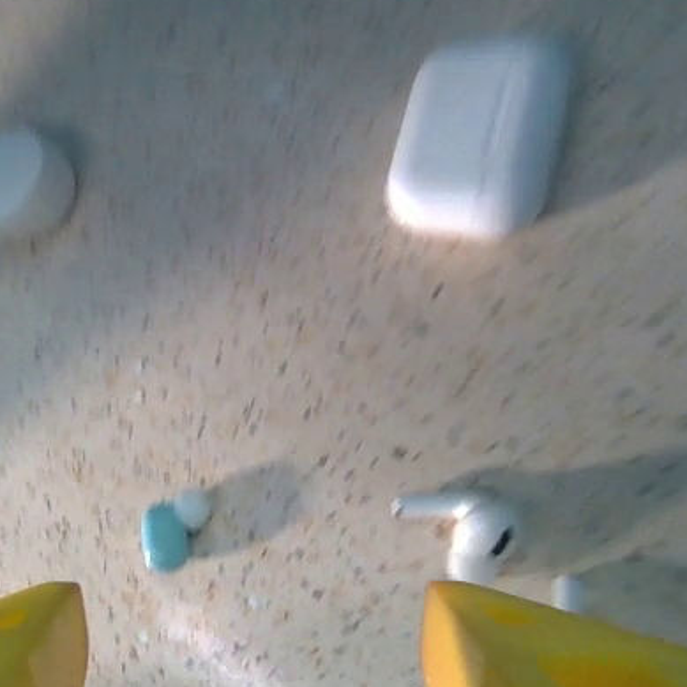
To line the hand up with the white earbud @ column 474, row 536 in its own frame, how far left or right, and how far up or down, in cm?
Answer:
right 5.5 cm, down 4.1 cm
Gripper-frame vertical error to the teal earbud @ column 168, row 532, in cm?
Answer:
down 6.8 cm
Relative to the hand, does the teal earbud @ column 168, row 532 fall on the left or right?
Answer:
left
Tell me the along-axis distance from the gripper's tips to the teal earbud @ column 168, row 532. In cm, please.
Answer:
roughly 9.8 cm
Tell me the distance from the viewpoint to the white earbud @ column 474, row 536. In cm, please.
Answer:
roughly 17.0 cm
